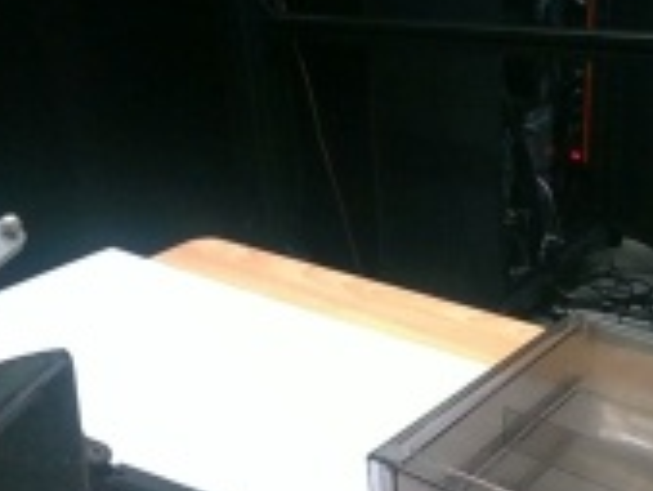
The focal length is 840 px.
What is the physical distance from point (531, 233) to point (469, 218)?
0.349 meters

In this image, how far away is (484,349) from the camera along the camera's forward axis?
0.562 m

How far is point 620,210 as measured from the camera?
2284 mm

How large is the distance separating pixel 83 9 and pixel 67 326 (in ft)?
2.348

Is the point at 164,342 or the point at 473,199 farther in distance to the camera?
the point at 473,199

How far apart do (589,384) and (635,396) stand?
2.0cm

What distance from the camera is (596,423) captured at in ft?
1.115

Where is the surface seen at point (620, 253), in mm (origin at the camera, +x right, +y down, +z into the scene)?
(855, 22, 2391)

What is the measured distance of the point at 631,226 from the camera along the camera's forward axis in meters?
2.235

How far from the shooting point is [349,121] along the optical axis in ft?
5.737

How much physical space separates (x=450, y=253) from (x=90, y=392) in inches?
55.69

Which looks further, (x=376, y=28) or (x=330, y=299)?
(x=376, y=28)

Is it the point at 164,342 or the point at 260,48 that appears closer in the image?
the point at 164,342

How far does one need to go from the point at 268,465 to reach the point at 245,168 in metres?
1.080

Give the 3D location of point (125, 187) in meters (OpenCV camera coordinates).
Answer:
(-0.302, -0.085, 1.319)

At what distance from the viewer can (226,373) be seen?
53.7 centimetres

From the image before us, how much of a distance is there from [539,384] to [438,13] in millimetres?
1451

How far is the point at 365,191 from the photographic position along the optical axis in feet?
6.042

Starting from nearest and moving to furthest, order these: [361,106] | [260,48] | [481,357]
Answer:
[481,357] < [260,48] < [361,106]

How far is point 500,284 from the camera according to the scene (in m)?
1.857

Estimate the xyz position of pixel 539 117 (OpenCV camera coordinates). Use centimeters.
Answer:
(51.8, -30.7, 203.8)

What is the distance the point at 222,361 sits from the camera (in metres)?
0.553

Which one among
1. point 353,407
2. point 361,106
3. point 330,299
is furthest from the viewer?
point 361,106
